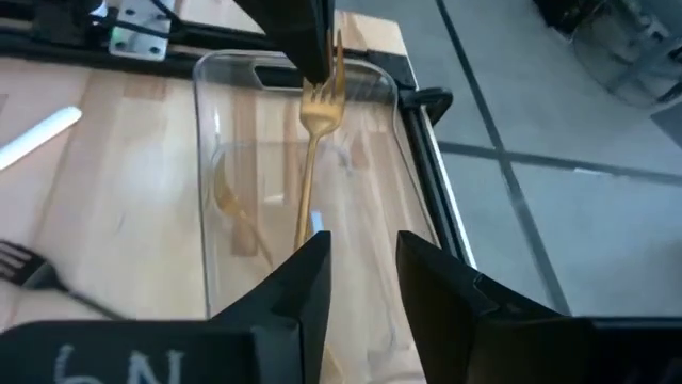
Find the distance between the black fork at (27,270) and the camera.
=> 242 mm
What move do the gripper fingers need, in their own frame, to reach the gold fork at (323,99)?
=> left: 21 mm, up: 33 mm and forward: 105 mm
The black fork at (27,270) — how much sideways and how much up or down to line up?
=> left: 234 mm and down: 85 mm
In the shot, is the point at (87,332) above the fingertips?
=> no
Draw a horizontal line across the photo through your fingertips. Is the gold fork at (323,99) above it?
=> yes
